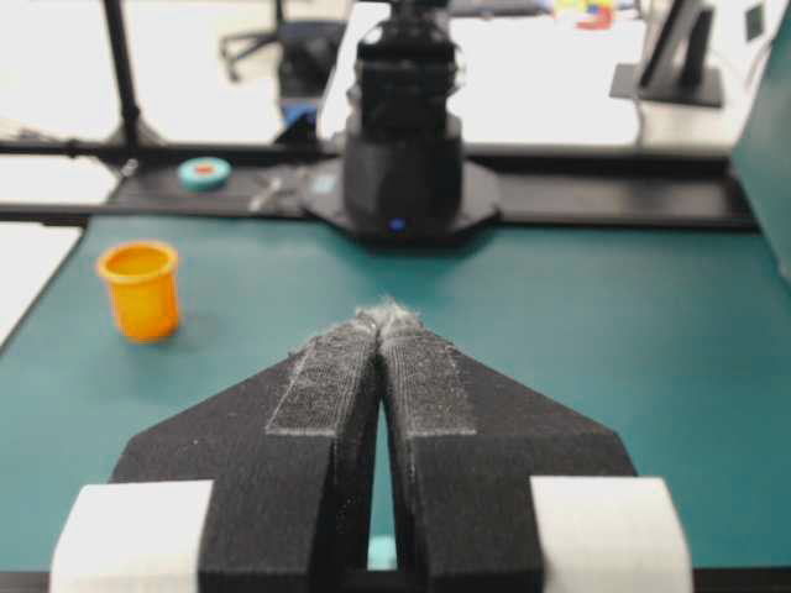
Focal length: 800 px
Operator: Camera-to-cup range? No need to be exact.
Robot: 60 centimetres
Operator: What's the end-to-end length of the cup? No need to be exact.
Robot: 8 centimetres
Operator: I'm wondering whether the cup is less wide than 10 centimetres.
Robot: yep
